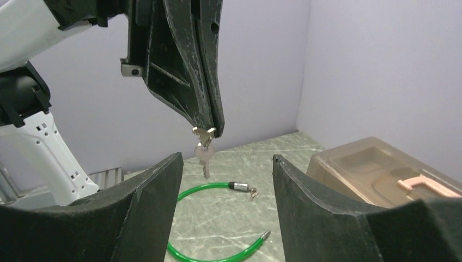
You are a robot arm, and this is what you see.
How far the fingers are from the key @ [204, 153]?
2.7 cm
